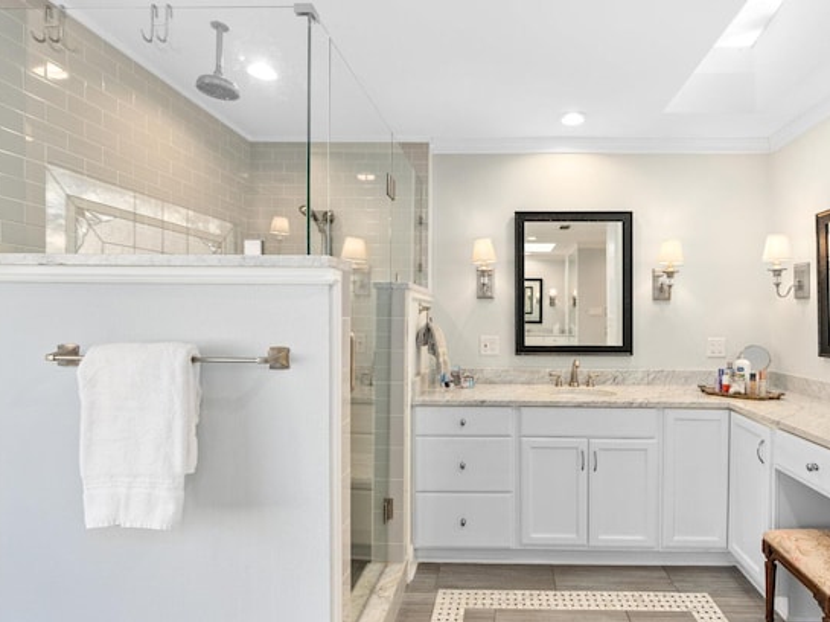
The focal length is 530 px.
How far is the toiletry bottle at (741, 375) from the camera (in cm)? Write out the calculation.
Opposite edges: (743, 357), (739, 394)
Actual size ≈ 20.1 cm
Apparent size = sqrt((743 - 739)^2 + (394 - 357)^2) = 37 px
Distance from the camera = focal length * actual size / apparent size = 530 * 20.1 / 37 = 287.9 cm
